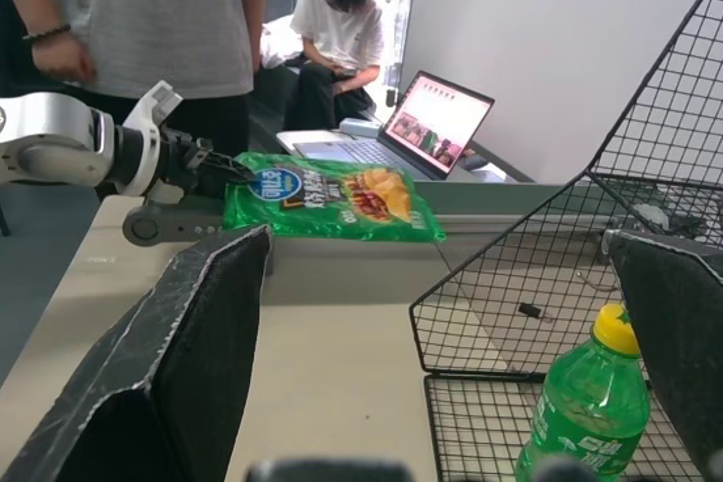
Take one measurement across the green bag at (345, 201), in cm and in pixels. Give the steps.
Physical size ≈ 19.9 cm
Edge pixels: (227, 190), (428, 209)
Size in the image = √((428 - 227)² + (209 - 190)²) = 202 px
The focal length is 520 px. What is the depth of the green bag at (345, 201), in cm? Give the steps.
Depth = focal length × physical size / size in the image = 520 × 19.9 / 202 = 51.2 cm
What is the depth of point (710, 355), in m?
0.072
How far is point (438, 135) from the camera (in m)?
1.310
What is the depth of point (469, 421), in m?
0.398
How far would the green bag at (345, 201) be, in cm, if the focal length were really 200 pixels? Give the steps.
Depth = focal length × physical size / size in the image = 200 × 19.9 / 202 = 19.7 cm
